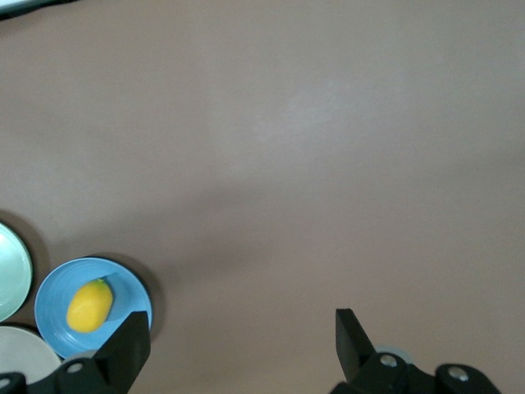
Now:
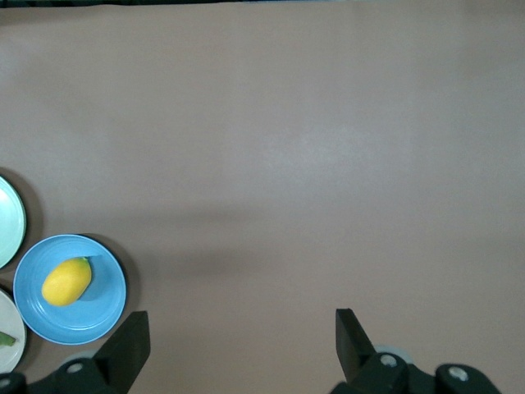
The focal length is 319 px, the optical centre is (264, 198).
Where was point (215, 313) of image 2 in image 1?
[244, 301]
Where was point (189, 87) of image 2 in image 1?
[158, 77]
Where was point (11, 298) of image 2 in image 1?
[38, 334]
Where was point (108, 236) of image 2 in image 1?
[117, 251]
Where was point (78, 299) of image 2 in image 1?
[105, 320]
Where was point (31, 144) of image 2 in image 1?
[11, 177]
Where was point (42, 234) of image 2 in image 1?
[49, 265]
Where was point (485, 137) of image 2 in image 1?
[479, 55]
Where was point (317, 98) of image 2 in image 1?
[295, 56]
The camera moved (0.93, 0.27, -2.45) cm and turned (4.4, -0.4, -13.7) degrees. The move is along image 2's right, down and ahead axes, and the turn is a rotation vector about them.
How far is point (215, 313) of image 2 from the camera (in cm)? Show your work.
Same point in image 1: (244, 301)
Lens distortion: small
Without the rotation = (244, 301) rotated by (-4.4, 0.4, 13.7) degrees = (218, 321)
Disparity in y = 321 - 313 = 8 px, too small to triangulate
Depth: about 57.8 cm
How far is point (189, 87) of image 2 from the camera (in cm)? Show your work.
Same point in image 1: (158, 77)
Lens distortion: small
Without the rotation = (158, 77) rotated by (-4.4, 0.4, 13.7) degrees = (191, 84)
Disparity in y = 84 - 87 = -3 px, too small to triangulate
Depth: about 55.3 cm
